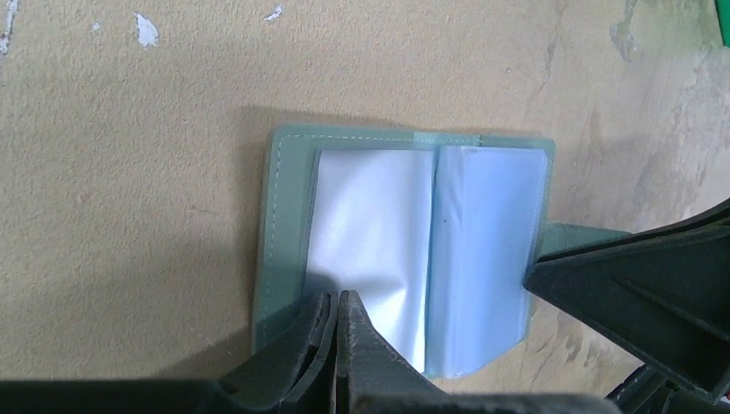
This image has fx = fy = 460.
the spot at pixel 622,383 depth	13.7 inches
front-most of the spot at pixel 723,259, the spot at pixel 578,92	the spot at pixel 723,259
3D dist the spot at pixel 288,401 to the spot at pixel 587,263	6.8 inches
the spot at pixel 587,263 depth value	7.8 inches
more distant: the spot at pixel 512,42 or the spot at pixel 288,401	the spot at pixel 512,42
